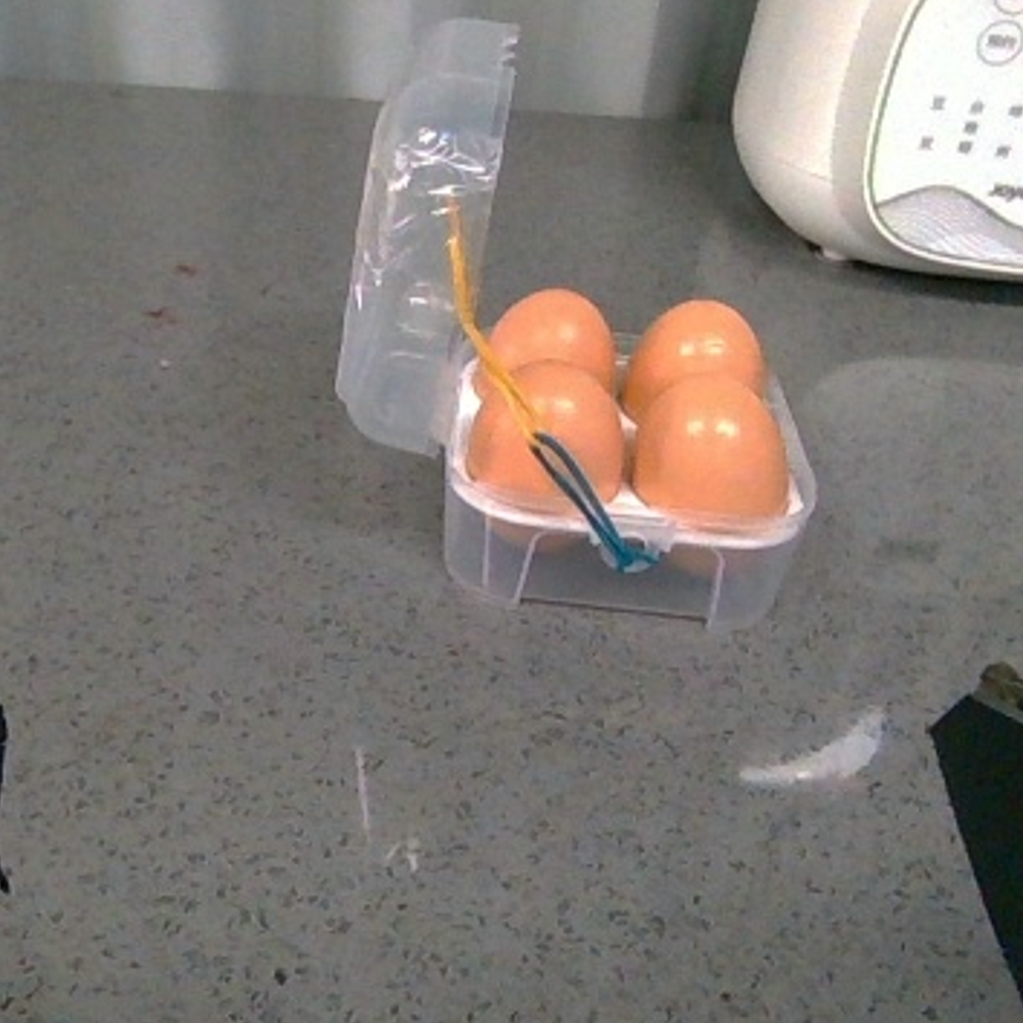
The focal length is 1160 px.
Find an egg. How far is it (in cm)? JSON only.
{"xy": [700, 333], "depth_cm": 34.3}
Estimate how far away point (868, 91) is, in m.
0.488
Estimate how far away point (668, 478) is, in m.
0.307
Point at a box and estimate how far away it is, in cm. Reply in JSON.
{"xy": [417, 382], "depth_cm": 32.4}
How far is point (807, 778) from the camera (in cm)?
27.7
